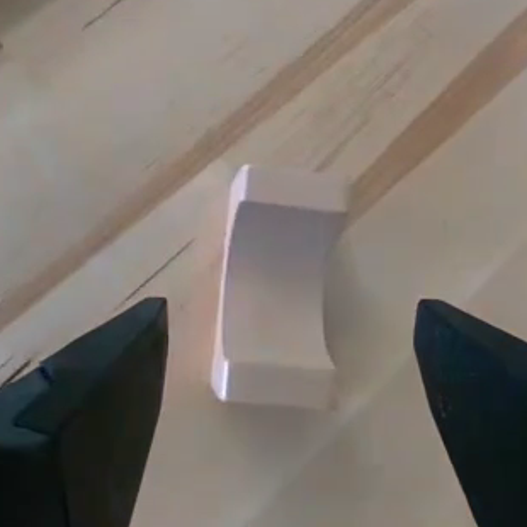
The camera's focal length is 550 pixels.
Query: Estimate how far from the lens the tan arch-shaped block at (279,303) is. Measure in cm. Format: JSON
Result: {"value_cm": 16.6}
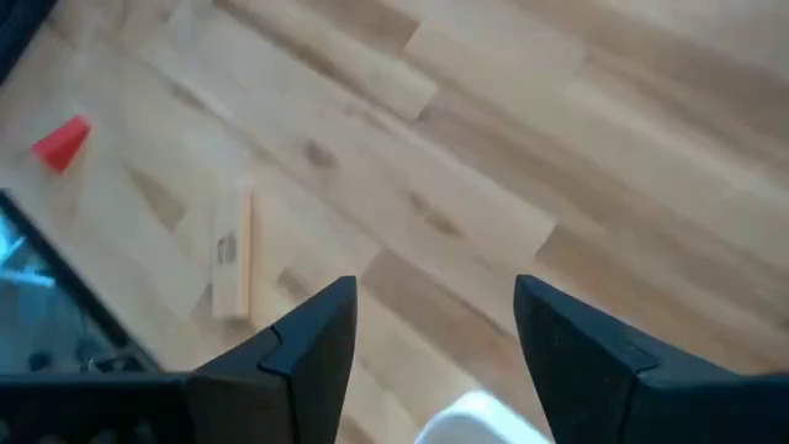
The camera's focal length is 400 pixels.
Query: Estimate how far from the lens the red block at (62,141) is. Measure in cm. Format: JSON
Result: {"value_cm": 44.4}
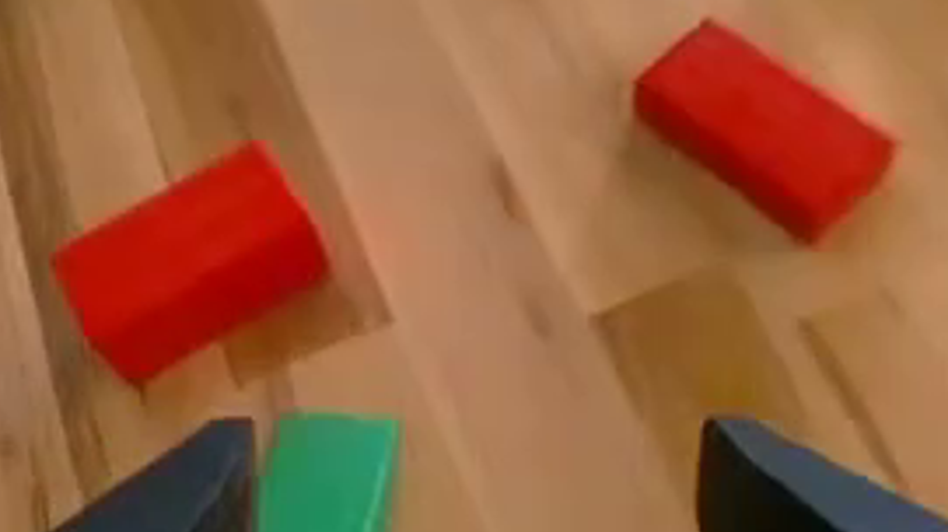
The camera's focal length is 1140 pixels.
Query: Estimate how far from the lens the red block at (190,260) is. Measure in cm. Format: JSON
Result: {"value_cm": 27.5}
